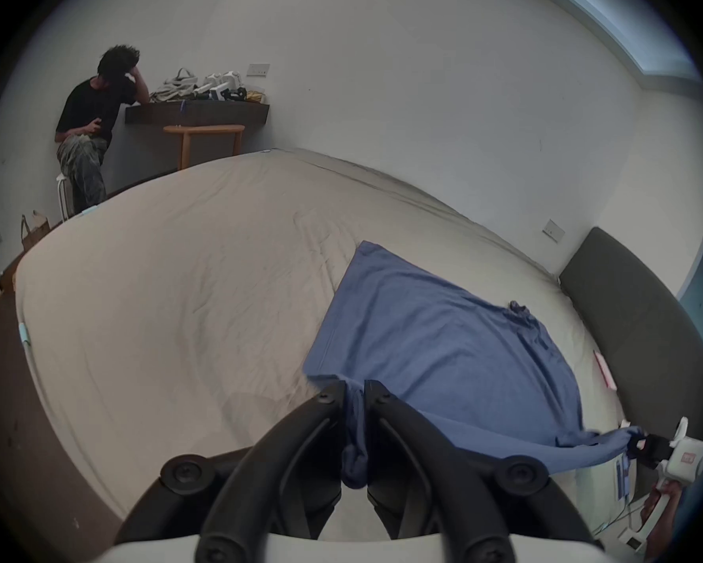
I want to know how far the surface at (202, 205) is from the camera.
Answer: 44.6 cm
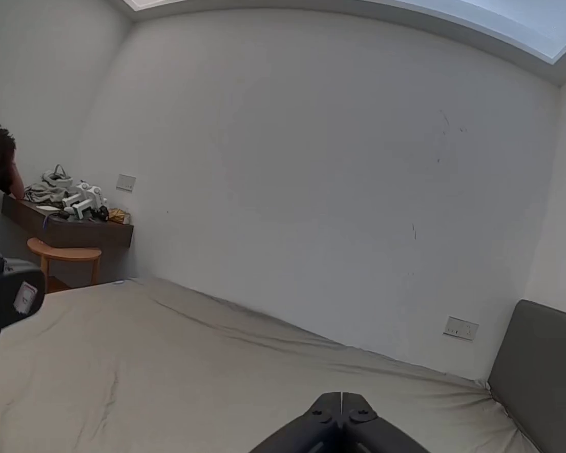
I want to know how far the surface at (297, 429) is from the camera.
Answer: 7.6 cm
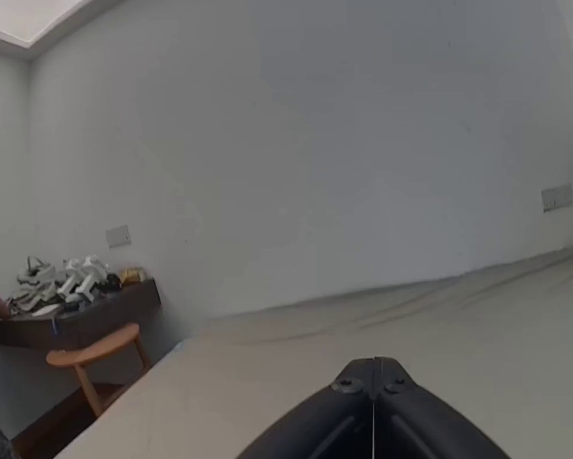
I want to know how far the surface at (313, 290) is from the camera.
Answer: 147.1 cm
